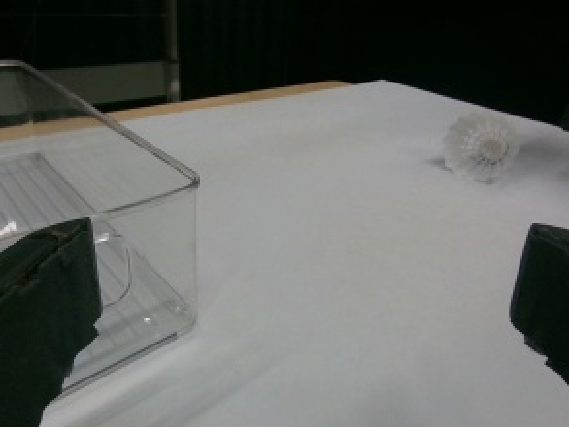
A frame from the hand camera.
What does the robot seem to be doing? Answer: It may be about to pick up the small ridged object and put it in the clear bin.
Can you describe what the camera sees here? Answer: A white tabletop with a wooden edge stands against a dark background. A clear plastic bin sits on the left, and a small whitish, translucent object with a ridged, flower-like shape lies toward the back right. Two dark gripper fingers reach in from the left and right sides.
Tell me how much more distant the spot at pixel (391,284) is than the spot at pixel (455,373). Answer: approx. 5.3 centimeters
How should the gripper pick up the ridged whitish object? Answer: Gently, by its sides, without squeezing hard.
